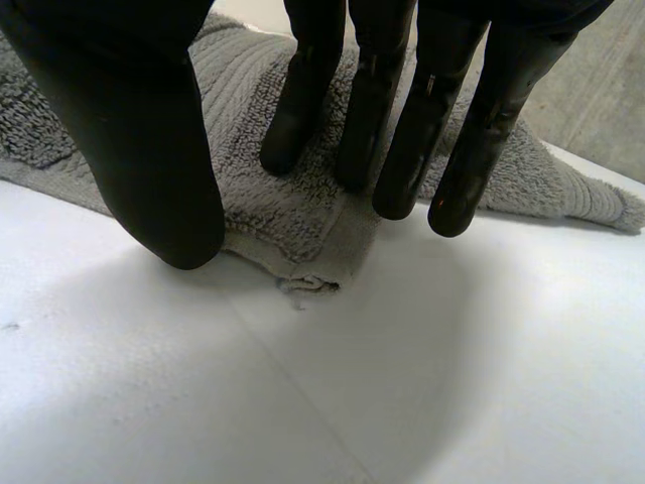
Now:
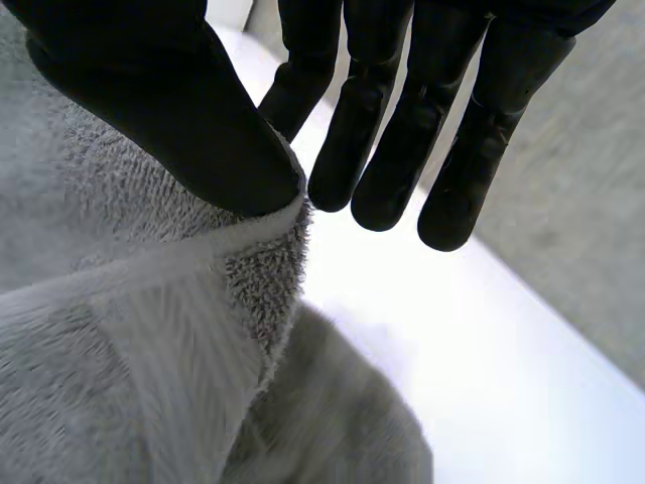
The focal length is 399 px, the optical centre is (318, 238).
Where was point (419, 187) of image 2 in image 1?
[567, 150]
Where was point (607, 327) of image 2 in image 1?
out of view
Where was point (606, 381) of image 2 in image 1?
out of view
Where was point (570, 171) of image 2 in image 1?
out of view
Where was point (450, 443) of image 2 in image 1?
out of view
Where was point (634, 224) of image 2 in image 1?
out of view
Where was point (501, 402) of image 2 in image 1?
out of view
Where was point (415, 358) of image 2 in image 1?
out of view
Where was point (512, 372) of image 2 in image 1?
out of view
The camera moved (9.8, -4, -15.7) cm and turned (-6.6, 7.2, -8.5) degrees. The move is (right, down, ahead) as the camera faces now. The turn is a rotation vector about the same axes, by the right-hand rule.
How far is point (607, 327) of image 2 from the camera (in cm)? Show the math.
Same point in image 1: out of view, so can't triangulate
Depth by eye ~ 53.8 cm
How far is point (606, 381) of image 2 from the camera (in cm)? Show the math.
Same point in image 1: out of view, so can't triangulate
Depth by eye ~ 49.6 cm
